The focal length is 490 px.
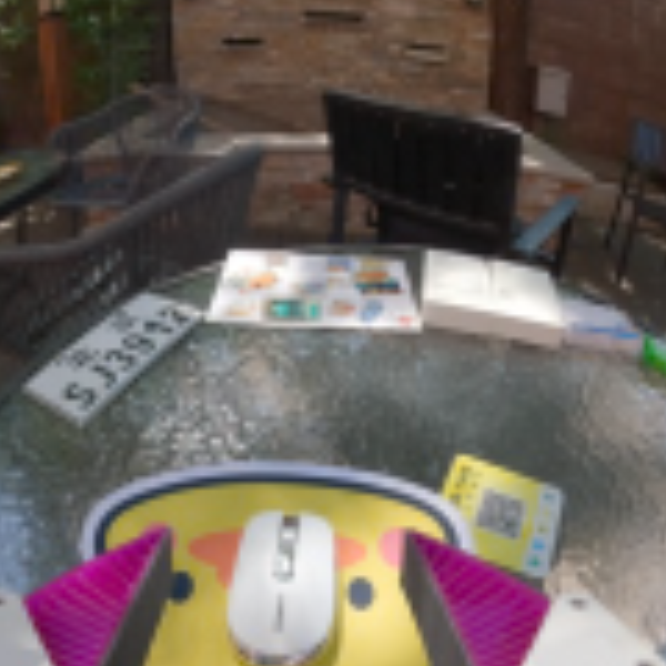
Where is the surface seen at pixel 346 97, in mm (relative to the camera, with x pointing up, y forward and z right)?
(514, 973, 40)

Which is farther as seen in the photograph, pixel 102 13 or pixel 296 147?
pixel 102 13

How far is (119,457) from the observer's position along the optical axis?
1.050ft

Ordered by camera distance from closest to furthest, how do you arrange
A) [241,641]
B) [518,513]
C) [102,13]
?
[241,641] → [518,513] → [102,13]

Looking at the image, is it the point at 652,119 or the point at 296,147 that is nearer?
the point at 296,147

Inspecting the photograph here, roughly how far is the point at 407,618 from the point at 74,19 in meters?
3.695

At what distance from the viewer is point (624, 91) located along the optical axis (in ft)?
12.053

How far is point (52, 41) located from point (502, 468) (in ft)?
11.464

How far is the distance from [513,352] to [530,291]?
3.49 inches

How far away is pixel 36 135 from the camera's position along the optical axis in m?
3.202

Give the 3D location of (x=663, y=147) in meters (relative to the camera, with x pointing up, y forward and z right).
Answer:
(1.066, 2.094, 1.897)

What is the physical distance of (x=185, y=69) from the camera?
3479 mm

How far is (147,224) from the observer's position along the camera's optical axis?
667 mm

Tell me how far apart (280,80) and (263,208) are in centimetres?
191.4

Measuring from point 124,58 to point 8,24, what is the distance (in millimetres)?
1133

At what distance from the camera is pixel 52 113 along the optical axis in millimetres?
2706

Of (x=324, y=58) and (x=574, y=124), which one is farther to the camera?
(x=574, y=124)

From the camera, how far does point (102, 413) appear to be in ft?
1.164

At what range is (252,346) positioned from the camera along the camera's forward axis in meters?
0.437

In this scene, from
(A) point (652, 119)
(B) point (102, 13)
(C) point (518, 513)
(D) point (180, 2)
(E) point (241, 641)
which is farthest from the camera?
(A) point (652, 119)

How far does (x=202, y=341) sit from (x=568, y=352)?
14.41 inches

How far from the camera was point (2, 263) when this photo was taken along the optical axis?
635mm

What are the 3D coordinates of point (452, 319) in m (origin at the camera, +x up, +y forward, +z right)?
(0.015, 0.471, 0.118)
